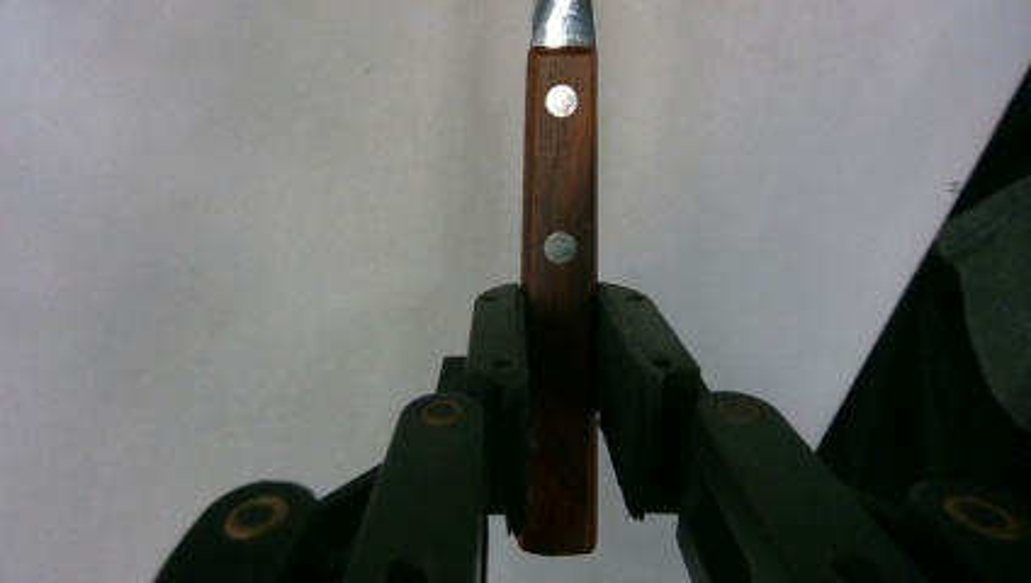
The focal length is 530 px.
Prompt: How wide does the wooden handle at pixel (560, 171) measure in centimetres?
Response: 1.0

Prompt: Tell me how long the wooden handle at pixel (560, 171) is, end to end. (in centimetres)
Response: 8.4

Prompt: Along the viewing direction, how far away is the wooden handle at pixel (560, 171) in centimetres?
Response: 8.6

